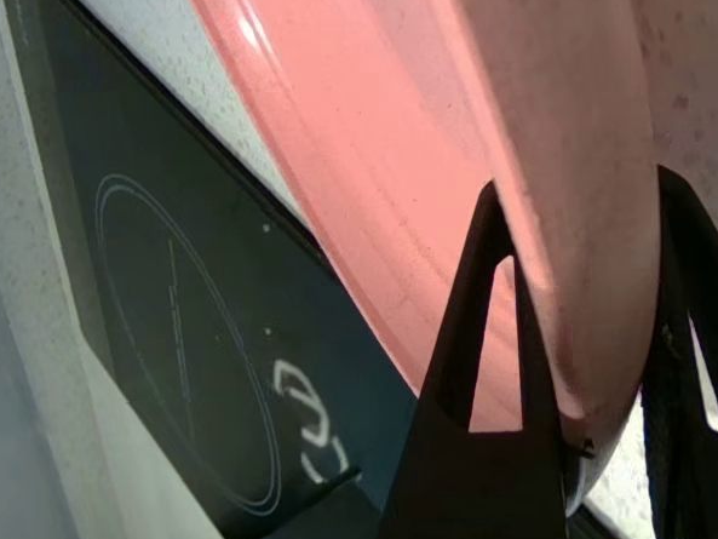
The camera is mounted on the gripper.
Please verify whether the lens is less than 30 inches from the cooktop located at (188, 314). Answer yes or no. yes
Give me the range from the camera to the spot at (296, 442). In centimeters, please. 35.9 centimeters
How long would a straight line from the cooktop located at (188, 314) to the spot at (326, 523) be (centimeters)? 13.0 centimeters
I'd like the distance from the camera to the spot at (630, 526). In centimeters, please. 19.5 centimeters
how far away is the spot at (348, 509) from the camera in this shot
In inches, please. 13.2 inches
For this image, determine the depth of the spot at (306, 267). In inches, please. 11.3 inches
